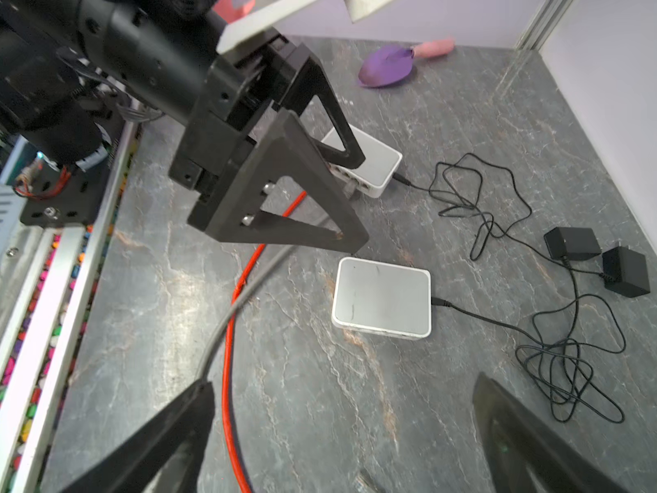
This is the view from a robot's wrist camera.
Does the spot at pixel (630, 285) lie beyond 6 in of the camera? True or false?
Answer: True.
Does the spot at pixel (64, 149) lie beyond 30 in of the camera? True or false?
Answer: False.
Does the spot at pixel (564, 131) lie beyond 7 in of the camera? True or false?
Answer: True.
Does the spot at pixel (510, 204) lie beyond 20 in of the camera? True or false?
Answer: False.
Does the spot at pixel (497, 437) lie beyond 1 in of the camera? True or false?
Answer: True.
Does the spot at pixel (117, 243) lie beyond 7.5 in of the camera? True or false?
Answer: True.
